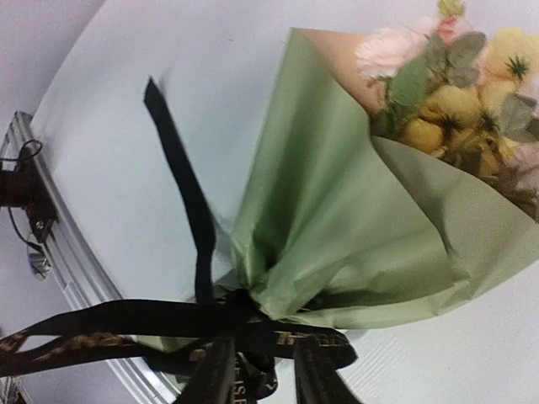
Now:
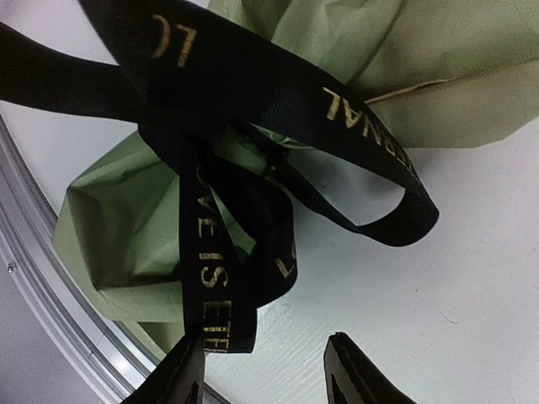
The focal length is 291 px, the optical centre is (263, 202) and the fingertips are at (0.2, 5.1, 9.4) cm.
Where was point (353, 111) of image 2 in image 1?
[294, 336]
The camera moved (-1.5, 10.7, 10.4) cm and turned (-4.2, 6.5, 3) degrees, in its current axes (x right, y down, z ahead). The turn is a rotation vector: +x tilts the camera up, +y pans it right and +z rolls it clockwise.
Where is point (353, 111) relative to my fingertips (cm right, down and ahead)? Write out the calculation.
In image 1: (294, 336)
Lens distortion: too large to triangulate
Depth by eye ≈ 8.6 cm
Right of the camera ≈ 2.8 cm
Down from the camera ≈ -2.9 cm
From the fingertips = (right, down, depth) - fingertips = (2.8, -2.9, 8.6) - (0.2, 5.1, 9.4) = (2.6, -8.0, -0.8) cm
Between the fingers? no
